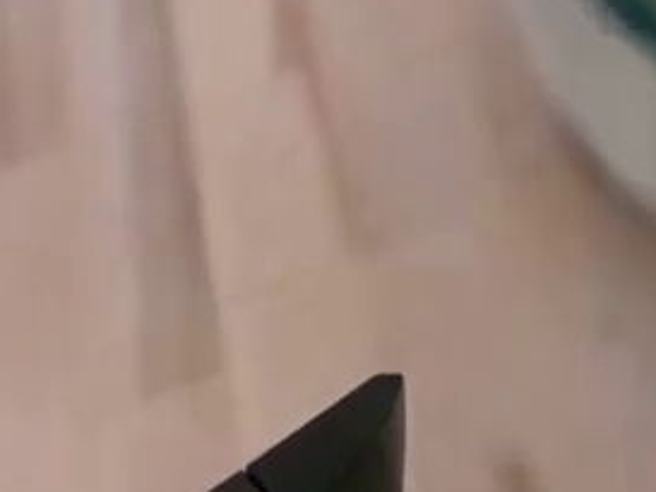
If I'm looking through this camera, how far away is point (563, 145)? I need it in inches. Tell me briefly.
Point (563, 145) appears at a camera distance of 8.7 in.
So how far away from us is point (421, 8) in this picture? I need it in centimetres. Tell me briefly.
Relative to the camera, point (421, 8) sits at a depth of 26.0 cm.
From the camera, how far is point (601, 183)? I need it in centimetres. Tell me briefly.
From the lens, point (601, 183) is about 21.2 cm away.
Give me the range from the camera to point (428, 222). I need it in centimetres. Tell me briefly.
Seen from the camera, point (428, 222) lies at a depth of 22.9 cm.
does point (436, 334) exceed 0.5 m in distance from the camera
No
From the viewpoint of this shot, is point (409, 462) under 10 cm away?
No
